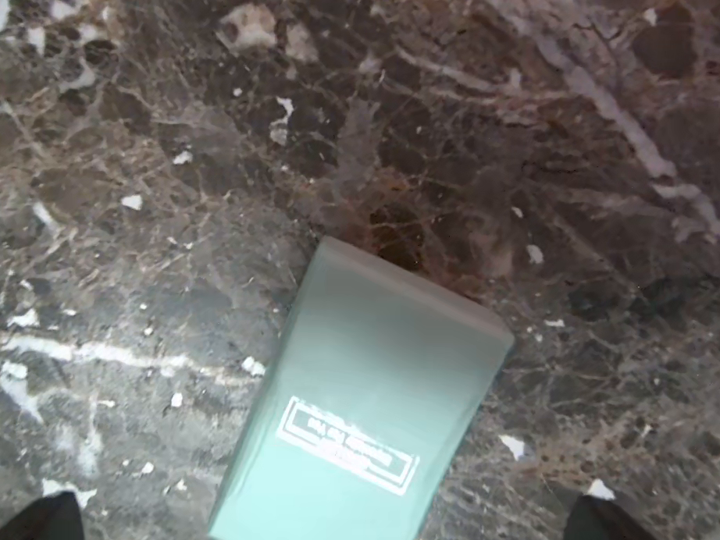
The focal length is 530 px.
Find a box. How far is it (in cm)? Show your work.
Location: (391, 352)
Opposite edges: (264, 382), (446, 470)
Span in the image = √((446 − 264)² + (470 − 382)²) = 202 px
Real span ≈ 5.0 cm
Distance = focal length × real span / span in the image = 530 × 5.0 / 202 = 13.1 cm
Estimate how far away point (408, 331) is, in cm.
12.7
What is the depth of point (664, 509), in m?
0.15
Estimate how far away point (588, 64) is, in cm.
13.9
